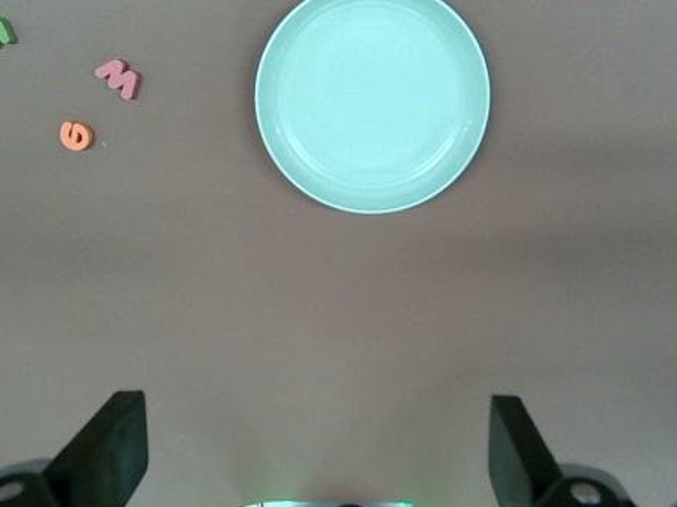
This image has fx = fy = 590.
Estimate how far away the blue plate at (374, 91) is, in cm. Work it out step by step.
True span ~ 19.7 cm
Edges: (256, 96), (488, 96)
Span in pixels = 488 - 256 = 232 px
Distance from the camera = focal length * true span / span in pixels = 590 * 19.7 / 232 = 50.1 cm
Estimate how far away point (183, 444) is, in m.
0.63
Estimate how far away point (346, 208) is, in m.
0.53
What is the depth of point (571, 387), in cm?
61.4
